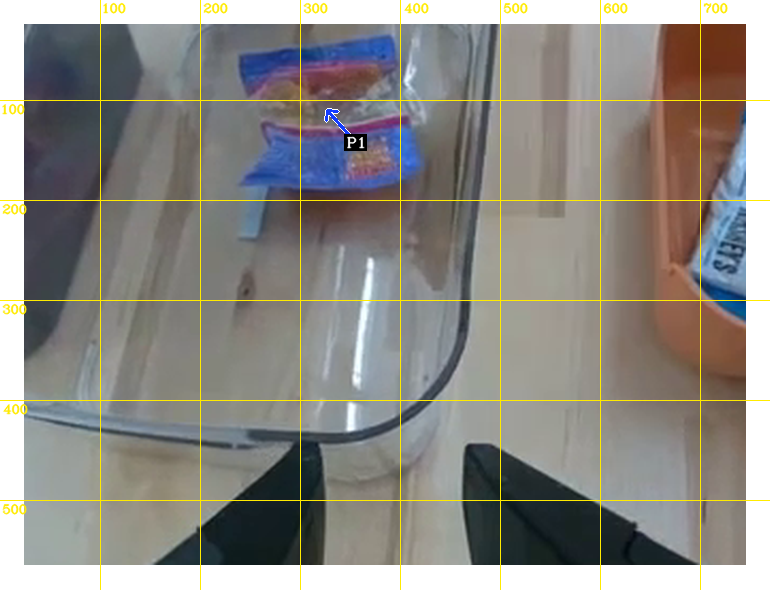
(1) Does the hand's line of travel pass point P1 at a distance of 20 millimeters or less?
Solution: no
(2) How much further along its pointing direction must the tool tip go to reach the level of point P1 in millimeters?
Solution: 229 millimeters
